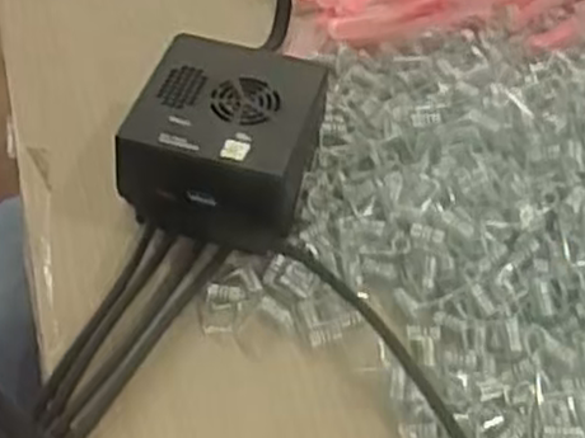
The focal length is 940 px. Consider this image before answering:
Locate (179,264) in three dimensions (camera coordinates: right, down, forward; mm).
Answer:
(-48, 19, 397)

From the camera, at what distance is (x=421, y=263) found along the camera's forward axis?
39.3 cm

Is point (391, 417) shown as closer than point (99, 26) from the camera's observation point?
Yes

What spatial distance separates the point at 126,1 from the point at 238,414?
27.7 centimetres

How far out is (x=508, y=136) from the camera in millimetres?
412

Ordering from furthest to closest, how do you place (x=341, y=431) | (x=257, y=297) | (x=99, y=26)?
(x=99, y=26), (x=257, y=297), (x=341, y=431)

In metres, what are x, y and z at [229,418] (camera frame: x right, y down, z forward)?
(-0.023, 0.074, 0.350)

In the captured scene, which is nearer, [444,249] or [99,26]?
[444,249]

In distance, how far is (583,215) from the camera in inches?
15.40

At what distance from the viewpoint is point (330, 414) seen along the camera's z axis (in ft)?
1.153

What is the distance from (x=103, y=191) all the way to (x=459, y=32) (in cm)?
19.9

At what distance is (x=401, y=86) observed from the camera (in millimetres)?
465

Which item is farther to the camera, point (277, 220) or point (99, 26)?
point (99, 26)

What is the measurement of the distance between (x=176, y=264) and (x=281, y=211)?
0.051m

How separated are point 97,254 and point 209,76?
0.091 meters

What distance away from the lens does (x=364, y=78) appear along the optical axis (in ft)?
1.557

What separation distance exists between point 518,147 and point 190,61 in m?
0.147

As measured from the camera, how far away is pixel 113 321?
0.375 meters

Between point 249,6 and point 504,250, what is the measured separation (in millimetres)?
221

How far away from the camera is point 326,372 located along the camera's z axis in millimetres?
364

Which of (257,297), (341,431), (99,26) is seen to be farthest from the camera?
(99,26)

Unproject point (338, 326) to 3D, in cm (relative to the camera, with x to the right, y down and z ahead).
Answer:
(1.8, 4.3, 37.7)

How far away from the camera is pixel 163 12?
525mm
